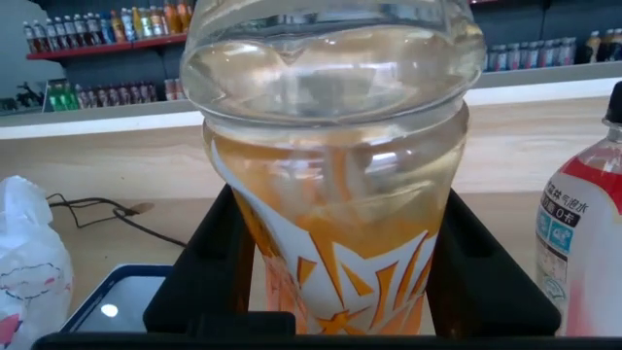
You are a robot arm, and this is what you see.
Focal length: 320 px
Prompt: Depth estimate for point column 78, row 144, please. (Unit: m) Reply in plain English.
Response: From the lens, point column 78, row 144 is about 0.587 m away.

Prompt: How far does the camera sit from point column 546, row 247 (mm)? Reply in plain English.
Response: The camera is separated from point column 546, row 247 by 156 mm.

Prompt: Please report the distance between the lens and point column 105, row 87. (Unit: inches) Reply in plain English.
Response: The camera sees point column 105, row 87 at a depth of 84.6 in.

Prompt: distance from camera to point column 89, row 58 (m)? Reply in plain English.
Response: From the viewpoint of this photo, point column 89, row 58 is 2.149 m away.

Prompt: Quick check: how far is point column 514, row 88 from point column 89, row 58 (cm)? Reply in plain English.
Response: The direct distance between point column 514, row 88 and point column 89, row 58 works out to 259.0 cm.

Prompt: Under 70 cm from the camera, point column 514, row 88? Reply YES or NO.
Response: YES

